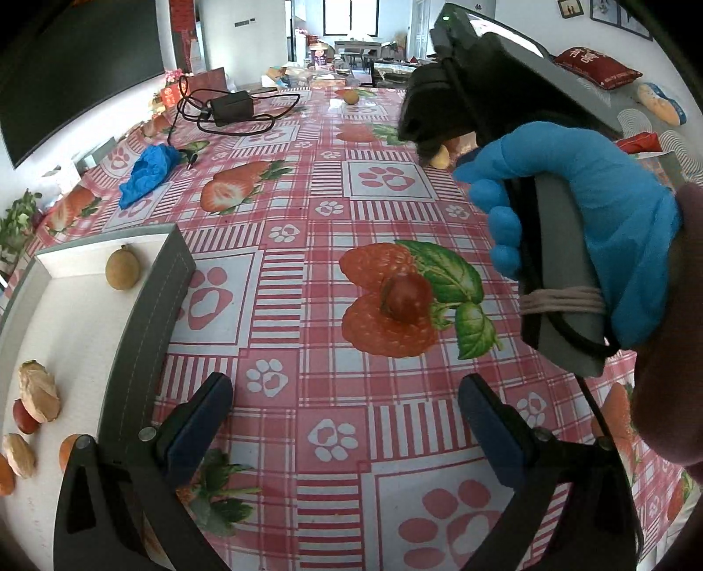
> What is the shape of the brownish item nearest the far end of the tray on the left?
The item is roundish, close to a ball in shape.
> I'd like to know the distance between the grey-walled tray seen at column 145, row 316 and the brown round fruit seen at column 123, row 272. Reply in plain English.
As the crow flies, the grey-walled tray seen at column 145, row 316 to the brown round fruit seen at column 123, row 272 is 0.061 m.
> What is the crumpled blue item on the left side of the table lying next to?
The crumpled blue item is lying next to a black cable.
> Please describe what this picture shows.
The picture shows a table covered with a red and white patterned cloth, with a tray of small food-like items on the left, two black gripper fingers in the foreground, and a blue-gloved hand holding a dark device on the right.
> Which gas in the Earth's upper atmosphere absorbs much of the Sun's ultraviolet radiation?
Ozone absorbs much of the Sun's ultraviolet radiation.
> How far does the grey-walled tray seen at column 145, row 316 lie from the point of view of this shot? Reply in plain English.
The grey-walled tray seen at column 145, row 316 has a depth from the camera of 0.100 m.
